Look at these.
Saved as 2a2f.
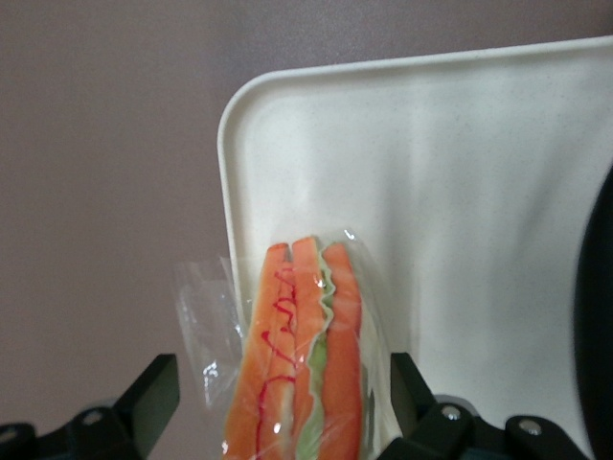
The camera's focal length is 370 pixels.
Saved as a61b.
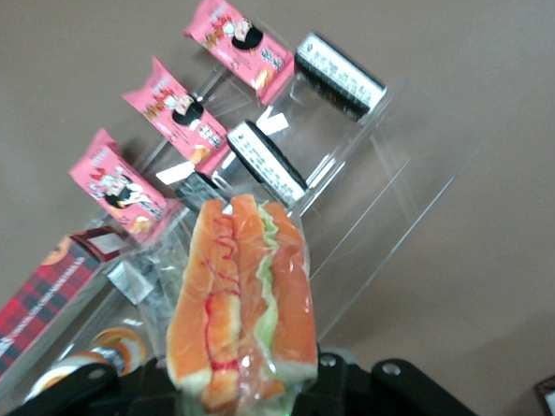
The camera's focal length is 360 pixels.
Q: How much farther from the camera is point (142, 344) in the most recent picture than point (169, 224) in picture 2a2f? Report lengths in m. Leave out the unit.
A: 0.121
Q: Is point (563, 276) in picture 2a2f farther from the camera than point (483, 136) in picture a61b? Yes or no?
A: no
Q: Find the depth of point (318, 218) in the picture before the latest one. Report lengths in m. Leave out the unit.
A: 0.193
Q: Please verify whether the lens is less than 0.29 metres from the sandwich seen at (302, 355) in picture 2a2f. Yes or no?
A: yes
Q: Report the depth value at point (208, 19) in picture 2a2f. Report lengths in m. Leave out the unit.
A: 0.182
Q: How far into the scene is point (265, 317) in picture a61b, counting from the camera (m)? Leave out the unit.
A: 0.110
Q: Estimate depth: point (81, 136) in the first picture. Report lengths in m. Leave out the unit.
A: 0.213
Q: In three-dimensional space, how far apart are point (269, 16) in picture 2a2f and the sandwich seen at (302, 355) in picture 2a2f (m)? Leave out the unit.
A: 0.155
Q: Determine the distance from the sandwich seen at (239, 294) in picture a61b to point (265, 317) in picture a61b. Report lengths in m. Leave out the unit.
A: 0.016
